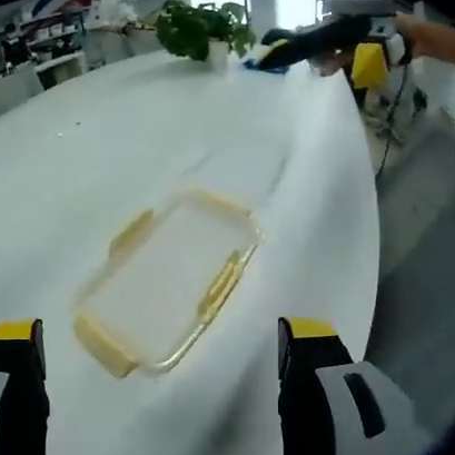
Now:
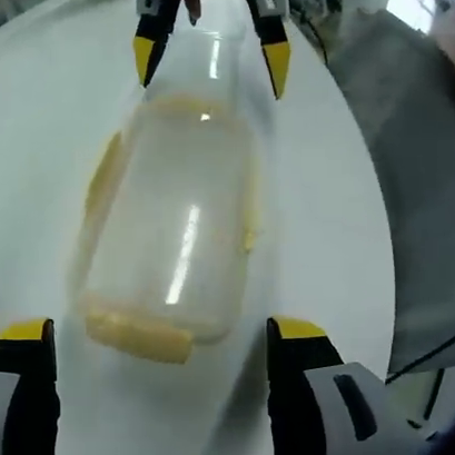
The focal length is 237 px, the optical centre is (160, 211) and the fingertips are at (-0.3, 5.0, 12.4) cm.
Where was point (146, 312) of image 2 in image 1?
[115, 332]
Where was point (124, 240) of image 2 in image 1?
[124, 284]
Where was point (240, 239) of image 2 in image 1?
[204, 307]
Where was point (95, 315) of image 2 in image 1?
[81, 318]
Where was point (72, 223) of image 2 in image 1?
[95, 259]
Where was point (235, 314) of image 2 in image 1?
[174, 359]
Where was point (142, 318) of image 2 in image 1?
[110, 335]
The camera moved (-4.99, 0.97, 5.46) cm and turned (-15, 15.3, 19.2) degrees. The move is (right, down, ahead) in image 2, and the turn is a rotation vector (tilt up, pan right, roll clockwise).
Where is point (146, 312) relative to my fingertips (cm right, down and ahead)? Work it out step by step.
In image 1: (115, 332)
Lens distortion: significant, but it mostly cancels in the depth
Without the rotation = (115, 332) rotated by (15, -15.3, -19.2) degrees = (86, 285)
Disparity in x = 86 - 146 = -60 px
Pixels from centre = 86 - 160 = -74 px
Depth = (focal length * move right - pixels from centre * move ahead) / disparity = (237 * (-4.99) - (-74) * 5.46) / (-60) = (-1182.63 - (-404.04)) / (-60) = -778.59 / (-60) = 13.0 cm
Right of the camera: about -0.8 cm
Down from the camera: about 5.9 cm
Offset = (right, down, depth) - fingertips = (-0.8, 5.9, 13.0) - (-0.3, 5.0, 12.4) = (-0.5, 0.9, 0.6) cm
Between the fingers? yes
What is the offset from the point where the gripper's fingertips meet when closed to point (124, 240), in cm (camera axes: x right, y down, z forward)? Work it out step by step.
In image 1: (124, 284)
Lens distortion: small
Without the rotation = (124, 284) rotated by (15, -15.3, -19.2) degrees = (77, 242)
Disparity in x = 77 - 124 = -47 px
Pixels from centre = 77 - 160 = -83 px
Depth = (focal length * move right - pixels from centre * move ahead) / disparity = (237 * (-4.99) - (-83) * 5.46) / (-47) = (-1182.63 - (-453.18)) / (-47) = -729.45 / (-47) = 15.5 cm
Right of the camera = (x - centre x) * depth / focal length = (124 - 160) * 15.5 / 237 = -2.4 cm
Down from the camera = (y - centre y) * depth / focal length = (240 - 211) * 15.5 / 237 = 1.9 cm
Offset = (right, down, depth) - fingertips = (-2.4, 1.9, 15.5) - (-0.3, 5.0, 12.4) = (-2.1, -3.1, 3.1) cm
Between the fingers? no
